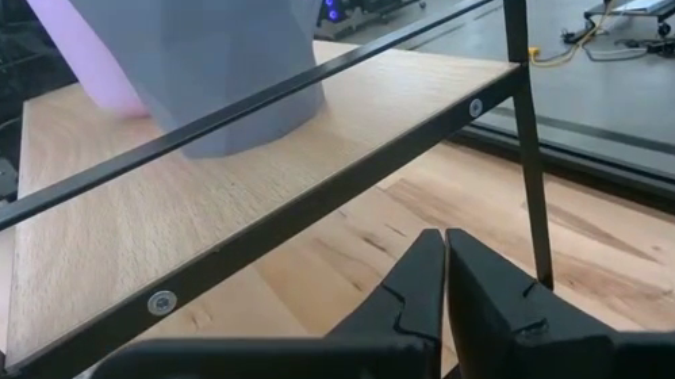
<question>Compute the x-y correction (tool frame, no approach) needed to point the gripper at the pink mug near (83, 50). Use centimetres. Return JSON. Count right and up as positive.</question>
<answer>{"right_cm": -18.3, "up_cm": 3.3}</answer>
